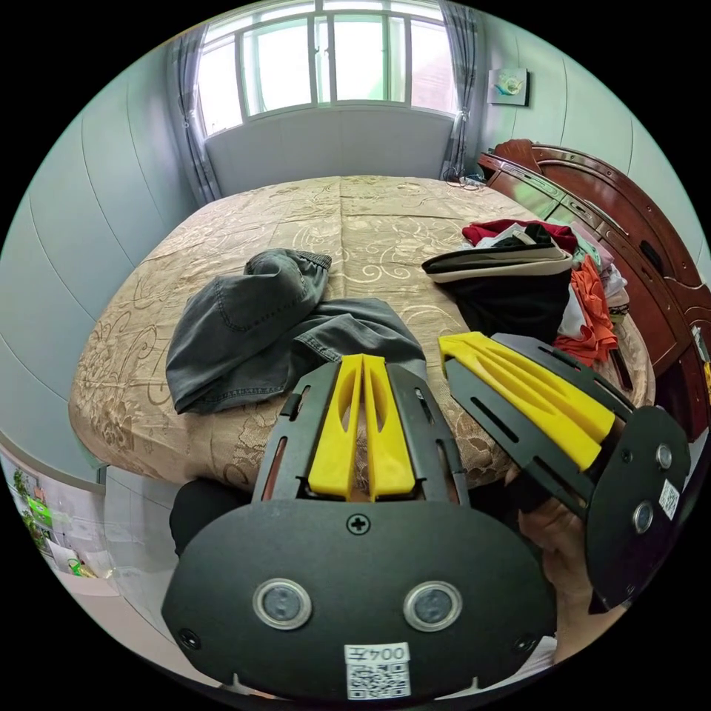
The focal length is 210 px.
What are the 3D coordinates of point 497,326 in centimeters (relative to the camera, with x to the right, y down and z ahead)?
(28.9, -7.2, 36.9)

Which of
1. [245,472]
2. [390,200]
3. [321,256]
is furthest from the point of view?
[390,200]

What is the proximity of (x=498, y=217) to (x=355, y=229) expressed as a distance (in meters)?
0.882

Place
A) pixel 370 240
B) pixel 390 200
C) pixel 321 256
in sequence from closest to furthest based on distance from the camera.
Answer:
1. pixel 321 256
2. pixel 370 240
3. pixel 390 200

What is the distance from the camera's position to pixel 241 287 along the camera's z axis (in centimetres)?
29.9

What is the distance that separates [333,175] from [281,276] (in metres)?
2.080

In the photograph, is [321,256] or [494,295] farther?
[321,256]

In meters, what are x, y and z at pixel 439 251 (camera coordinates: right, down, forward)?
(0.263, -0.347, 0.578)

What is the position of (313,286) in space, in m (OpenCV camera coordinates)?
(-0.094, -0.163, 0.432)

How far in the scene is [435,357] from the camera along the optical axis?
36.6cm

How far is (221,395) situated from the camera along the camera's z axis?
31.2 centimetres

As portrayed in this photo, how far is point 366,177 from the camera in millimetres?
1129

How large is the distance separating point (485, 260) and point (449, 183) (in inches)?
56.71

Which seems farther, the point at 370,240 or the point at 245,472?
the point at 370,240

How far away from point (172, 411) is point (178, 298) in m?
0.403

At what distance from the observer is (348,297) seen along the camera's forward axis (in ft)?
1.491

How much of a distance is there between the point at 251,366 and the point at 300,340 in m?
0.105

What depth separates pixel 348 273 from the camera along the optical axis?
1.661ft

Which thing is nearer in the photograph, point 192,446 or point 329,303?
point 192,446

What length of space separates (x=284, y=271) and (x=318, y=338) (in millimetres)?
135

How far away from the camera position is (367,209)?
748mm

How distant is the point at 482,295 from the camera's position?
388mm

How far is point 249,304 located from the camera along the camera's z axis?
1.028ft
